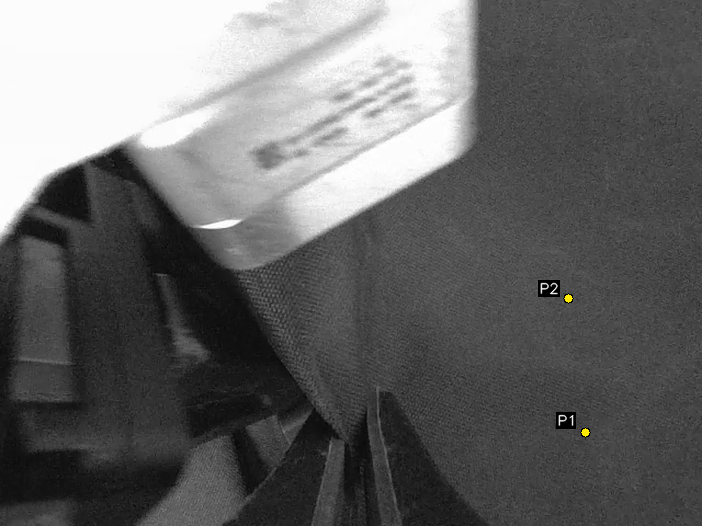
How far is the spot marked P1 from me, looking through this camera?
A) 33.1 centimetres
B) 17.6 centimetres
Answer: B
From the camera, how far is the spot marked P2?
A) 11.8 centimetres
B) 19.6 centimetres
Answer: B
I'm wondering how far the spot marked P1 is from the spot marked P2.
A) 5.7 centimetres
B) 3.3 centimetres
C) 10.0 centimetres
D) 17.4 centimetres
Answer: A
